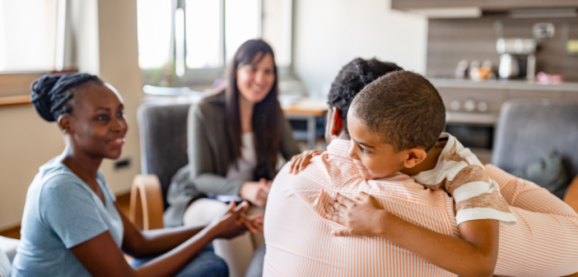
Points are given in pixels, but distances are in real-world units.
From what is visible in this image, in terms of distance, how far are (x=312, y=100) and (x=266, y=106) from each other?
2062mm

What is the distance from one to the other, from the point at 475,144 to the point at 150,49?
2830 mm

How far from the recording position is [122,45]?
10.8 ft

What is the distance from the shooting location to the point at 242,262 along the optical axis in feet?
5.39

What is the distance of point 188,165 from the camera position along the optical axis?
6.49 feet

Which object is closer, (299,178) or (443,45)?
(299,178)

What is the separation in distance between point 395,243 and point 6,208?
271cm

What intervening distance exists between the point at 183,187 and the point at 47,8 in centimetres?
193

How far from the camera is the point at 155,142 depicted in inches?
76.5

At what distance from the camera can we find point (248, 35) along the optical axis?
5152 mm

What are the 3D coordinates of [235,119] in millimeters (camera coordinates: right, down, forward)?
(-227, -78, 1912)

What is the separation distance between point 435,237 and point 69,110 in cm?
90

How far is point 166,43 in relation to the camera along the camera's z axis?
3916mm

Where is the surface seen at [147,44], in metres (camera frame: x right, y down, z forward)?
(-1.15, -0.76, 3.69)

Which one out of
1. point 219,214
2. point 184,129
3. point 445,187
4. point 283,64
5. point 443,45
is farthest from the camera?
point 283,64

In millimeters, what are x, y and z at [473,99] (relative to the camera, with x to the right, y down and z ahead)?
(1637, -346, 4016)

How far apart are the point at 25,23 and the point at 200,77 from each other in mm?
1726

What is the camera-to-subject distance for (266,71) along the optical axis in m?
1.90

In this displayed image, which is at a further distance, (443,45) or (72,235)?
(443,45)

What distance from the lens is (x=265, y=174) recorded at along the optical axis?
6.41ft

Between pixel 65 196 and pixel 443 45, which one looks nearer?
pixel 65 196

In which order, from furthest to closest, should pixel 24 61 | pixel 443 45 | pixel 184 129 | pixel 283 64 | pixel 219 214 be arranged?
1. pixel 283 64
2. pixel 443 45
3. pixel 24 61
4. pixel 184 129
5. pixel 219 214

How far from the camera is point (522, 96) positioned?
3.86 meters
